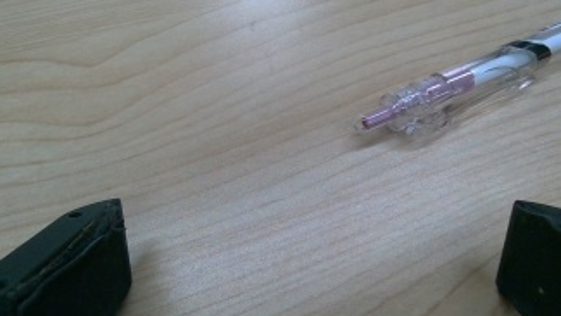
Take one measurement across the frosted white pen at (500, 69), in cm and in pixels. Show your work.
Physical span ≈ 1.5 cm
Opposite edges: (493, 52), (511, 94)
Span in the image = sqrt((511 - 493)^2 + (94 - 52)^2) = 46 px
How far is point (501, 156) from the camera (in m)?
0.110
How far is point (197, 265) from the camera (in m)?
0.098
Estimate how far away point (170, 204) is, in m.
0.105
